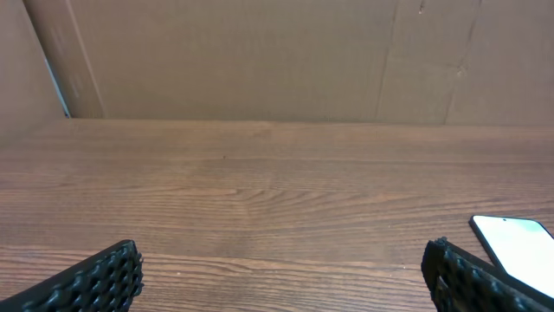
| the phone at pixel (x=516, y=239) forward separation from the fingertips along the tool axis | 16.6 centimetres |
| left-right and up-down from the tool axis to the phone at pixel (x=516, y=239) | 26.4 centimetres right, then 14.5 centimetres down |
